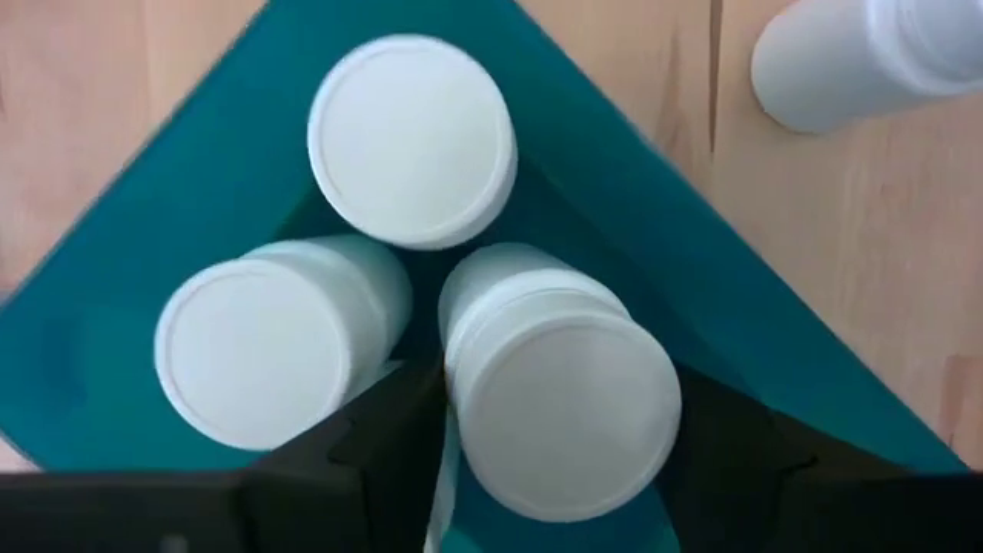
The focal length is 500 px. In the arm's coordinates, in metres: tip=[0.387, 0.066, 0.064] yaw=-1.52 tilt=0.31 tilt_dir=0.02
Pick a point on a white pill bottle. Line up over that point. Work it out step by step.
White pill bottle: at (561, 395)
Going straight down, the gripper lands at: (541, 368)
Error right in the picture ≈ 0.000 m
Error up in the picture ≈ 0.002 m
Picture right, in the arm's axes = (cos(yaw), sin(yaw)) = (cos(-1.52), sin(-1.52)) = (0.051, -0.999)
Picture up, in the arm's axes = (-sin(yaw), cos(yaw)) = (0.999, 0.051)
Move = error right · picture right + error up · picture up = 0.000 · (0.051, -0.999) + 0.002 · (0.999, 0.051) = (0.002, 0.000) m
Target = tip + move = (0.387, 0.066) + (0.002, 0.000) = (0.389, 0.066) m
Length of the move = √(0.002² + 0.000²) = 0.002 m
Lined up to begin with (within 0.02 m)? 0.002 < 0.02, so yes
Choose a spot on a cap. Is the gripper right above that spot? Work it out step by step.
Cap: at (460, 403)
Going straight down, the gripper lands at: (541, 368)
Error right in the picture ≈ -0.016 m
Error up in the picture ≈ 0.001 m
Picture right, in the arm's axes = (cos(yaw), sin(yaw)) = (cos(-1.52), sin(-1.52)) = (0.051, -0.999)
Picture up, in the arm's axes = (-sin(yaw), cos(yaw)) = (0.999, 0.051)
Move = error right · picture right + error up · picture up = -0.016 · (0.051, -0.999) + 0.001 · (0.999, 0.051) = (0.000, 0.016) m
Target = tip + move = (0.387, 0.066) + (0.000, 0.016) = (0.387, 0.082) m
Length of the move = √(0.000² + 0.016²) = 0.016 m
Lined up (within 0.02 m)? 0.016 < 0.02, so yes
